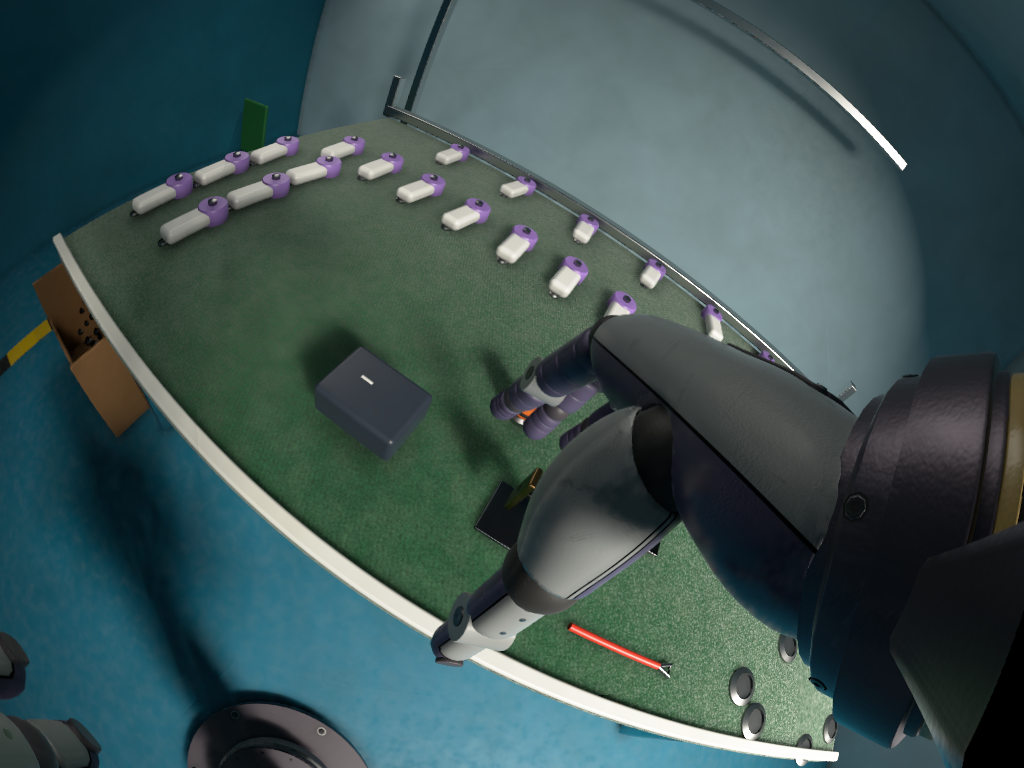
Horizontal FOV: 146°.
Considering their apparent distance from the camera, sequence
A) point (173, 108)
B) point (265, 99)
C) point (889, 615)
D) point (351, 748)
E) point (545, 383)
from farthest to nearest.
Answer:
point (265, 99) > point (173, 108) > point (351, 748) > point (545, 383) > point (889, 615)

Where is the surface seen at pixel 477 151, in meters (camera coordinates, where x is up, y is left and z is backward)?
(0.839, 0.124, -1.282)

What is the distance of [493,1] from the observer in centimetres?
149.3

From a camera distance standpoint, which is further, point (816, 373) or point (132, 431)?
point (816, 373)

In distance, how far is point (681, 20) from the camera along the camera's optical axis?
4.097 feet

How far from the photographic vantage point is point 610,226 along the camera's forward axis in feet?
4.167

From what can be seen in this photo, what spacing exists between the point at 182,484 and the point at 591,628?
1269 millimetres

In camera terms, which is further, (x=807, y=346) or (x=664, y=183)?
(x=807, y=346)

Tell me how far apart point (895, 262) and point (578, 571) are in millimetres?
2578

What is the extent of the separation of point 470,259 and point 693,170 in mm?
1563

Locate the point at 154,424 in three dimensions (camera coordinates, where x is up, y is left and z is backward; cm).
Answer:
(-14.2, 125.2, -101.1)

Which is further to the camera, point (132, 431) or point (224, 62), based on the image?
point (224, 62)

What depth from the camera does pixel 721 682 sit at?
487mm

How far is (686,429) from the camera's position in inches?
2.76

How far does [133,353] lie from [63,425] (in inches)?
45.20

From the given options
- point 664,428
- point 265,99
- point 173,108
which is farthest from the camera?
point 265,99

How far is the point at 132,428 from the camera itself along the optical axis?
95.8 cm

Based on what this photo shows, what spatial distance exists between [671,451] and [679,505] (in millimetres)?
11

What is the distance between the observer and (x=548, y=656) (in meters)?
0.444

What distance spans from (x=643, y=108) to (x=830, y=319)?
1.579 metres

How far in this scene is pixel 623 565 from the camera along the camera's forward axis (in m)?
0.086

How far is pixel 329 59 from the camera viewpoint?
2.004 meters

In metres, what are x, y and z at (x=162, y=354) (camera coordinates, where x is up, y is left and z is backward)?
(0.046, 0.541, -0.456)
